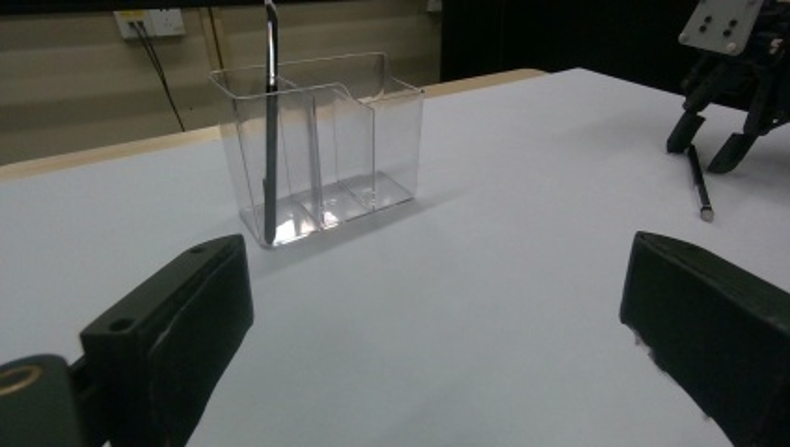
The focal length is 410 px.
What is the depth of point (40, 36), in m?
1.070
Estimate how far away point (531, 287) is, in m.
0.245
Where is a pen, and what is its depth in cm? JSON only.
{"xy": [707, 209], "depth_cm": 31.4}
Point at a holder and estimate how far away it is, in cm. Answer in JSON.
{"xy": [347, 108], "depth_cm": 24.5}
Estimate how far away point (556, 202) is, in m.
0.329
